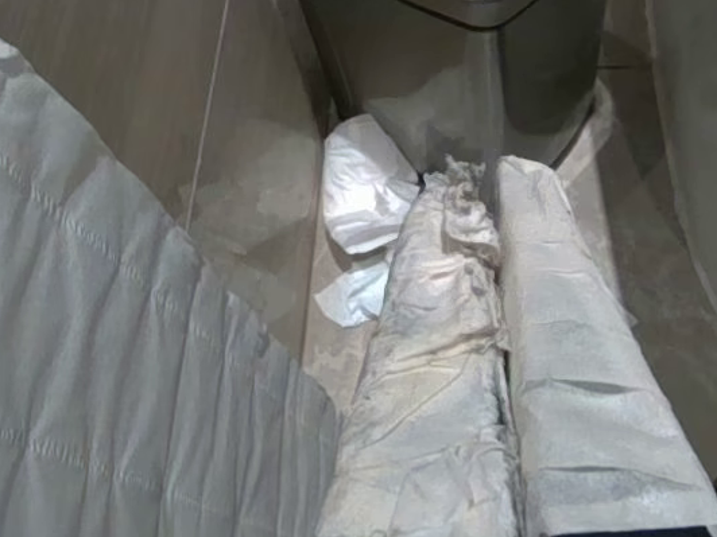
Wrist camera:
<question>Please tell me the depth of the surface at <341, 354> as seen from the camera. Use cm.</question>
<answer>77.2 cm</answer>
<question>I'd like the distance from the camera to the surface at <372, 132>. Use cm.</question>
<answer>79.4 cm</answer>
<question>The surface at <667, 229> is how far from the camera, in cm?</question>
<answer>76.2 cm</answer>
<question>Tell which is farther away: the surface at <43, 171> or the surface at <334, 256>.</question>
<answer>the surface at <334, 256></answer>
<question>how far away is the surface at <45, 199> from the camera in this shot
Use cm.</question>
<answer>20.2 cm</answer>
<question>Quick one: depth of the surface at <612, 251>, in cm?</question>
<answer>76.6 cm</answer>
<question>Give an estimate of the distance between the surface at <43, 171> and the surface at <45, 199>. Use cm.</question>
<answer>0.6 cm</answer>
